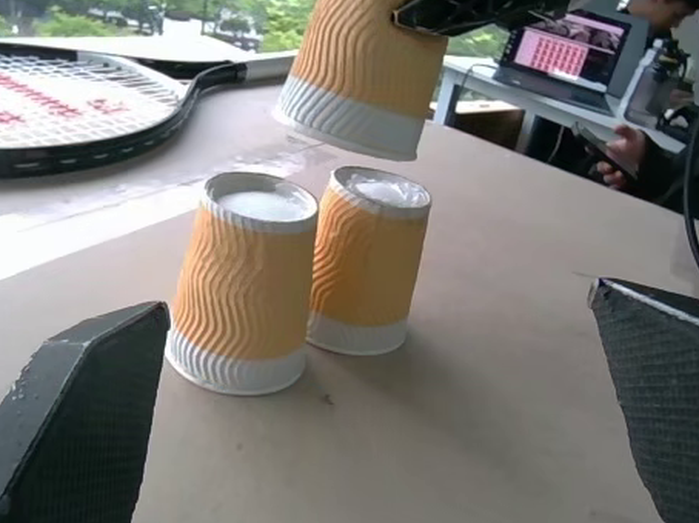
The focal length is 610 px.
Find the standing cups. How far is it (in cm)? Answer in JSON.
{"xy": [240, 283], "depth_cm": 25.6}
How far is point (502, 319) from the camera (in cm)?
38.9
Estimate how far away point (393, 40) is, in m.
0.287
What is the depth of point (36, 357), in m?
0.073
